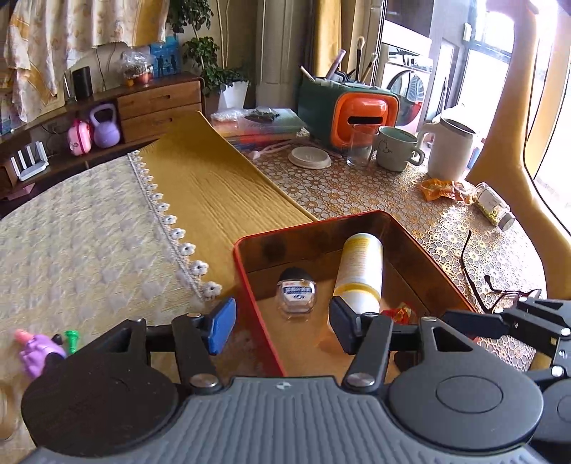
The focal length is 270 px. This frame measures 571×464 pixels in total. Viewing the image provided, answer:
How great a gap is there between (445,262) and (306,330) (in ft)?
0.745

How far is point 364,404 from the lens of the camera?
0.164 ft

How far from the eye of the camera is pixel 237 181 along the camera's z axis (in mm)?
431

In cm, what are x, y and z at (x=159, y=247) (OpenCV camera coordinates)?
(-15.3, 1.2, 30.9)

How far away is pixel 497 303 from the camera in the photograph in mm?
266

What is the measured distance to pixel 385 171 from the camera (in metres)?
0.502

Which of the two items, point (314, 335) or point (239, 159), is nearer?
point (314, 335)

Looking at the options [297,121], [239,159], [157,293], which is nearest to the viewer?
[157,293]

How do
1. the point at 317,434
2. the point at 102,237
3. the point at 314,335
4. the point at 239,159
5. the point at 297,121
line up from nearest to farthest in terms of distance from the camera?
the point at 317,434
the point at 314,335
the point at 102,237
the point at 239,159
the point at 297,121

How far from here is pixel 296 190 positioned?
42.6cm

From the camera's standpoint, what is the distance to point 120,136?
1.285 metres

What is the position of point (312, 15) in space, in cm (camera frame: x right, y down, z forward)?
(17.3, -127.4, 113.0)

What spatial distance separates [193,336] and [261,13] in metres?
1.793

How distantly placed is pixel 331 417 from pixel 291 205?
0.351m

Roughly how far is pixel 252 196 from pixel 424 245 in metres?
0.265

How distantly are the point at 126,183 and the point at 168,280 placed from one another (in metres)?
0.253

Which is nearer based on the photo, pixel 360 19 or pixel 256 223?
pixel 256 223

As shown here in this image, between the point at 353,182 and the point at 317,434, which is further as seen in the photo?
the point at 353,182

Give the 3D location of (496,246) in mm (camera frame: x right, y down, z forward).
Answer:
(374, 15, 357)

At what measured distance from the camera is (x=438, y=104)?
2.040 meters

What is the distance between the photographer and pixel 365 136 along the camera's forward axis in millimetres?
469

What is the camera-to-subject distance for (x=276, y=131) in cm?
51.9

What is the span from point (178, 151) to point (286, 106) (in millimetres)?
1303
